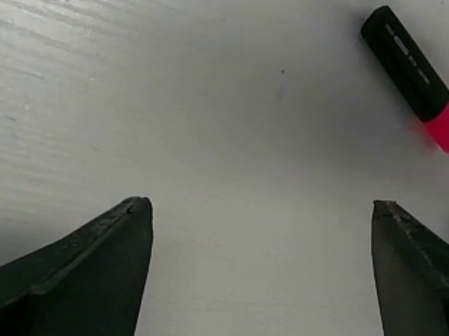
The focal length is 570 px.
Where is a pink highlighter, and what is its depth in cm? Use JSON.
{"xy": [384, 35], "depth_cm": 31.5}
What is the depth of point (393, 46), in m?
0.319
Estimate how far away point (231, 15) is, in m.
0.268
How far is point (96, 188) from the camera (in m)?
0.239
